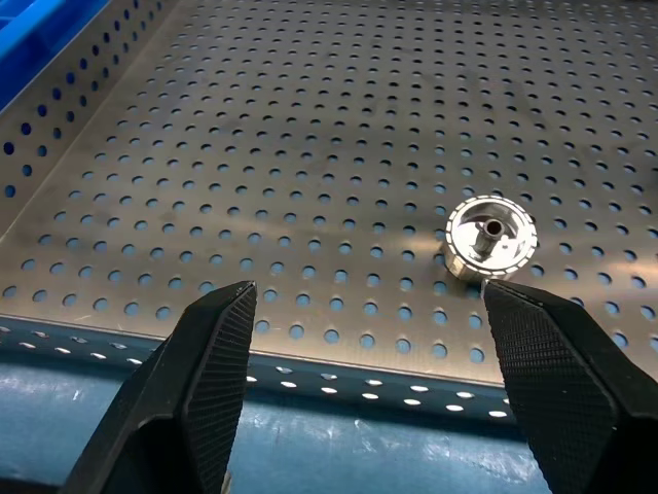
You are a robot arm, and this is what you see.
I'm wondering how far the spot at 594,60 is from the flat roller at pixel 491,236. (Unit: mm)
242
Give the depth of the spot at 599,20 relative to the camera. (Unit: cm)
35.8
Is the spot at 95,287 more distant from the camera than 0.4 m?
Nope.
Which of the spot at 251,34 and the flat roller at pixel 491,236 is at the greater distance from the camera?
spot at 251,34
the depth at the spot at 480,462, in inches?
7.0
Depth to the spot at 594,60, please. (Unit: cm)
32.3
